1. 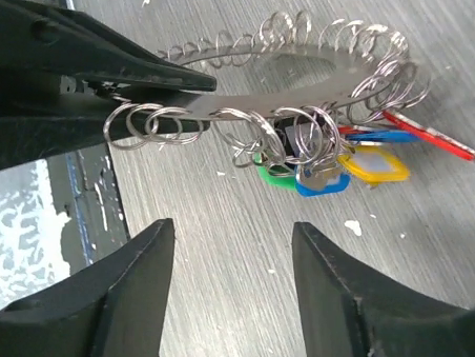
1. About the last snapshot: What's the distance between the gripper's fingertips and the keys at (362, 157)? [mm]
65
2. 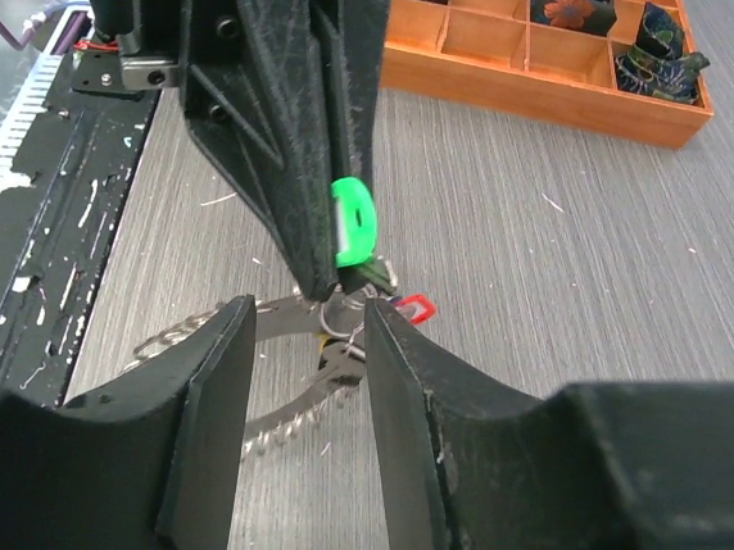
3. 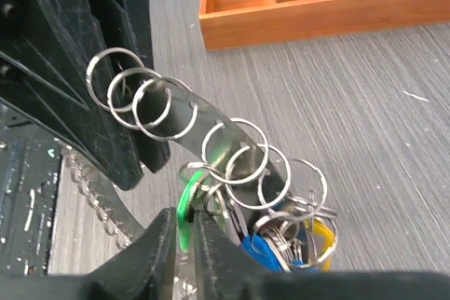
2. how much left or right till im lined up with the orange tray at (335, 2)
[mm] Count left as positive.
-159
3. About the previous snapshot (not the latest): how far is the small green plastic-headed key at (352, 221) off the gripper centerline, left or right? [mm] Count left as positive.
-11
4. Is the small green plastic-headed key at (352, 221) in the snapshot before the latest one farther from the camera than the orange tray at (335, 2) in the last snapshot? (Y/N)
N
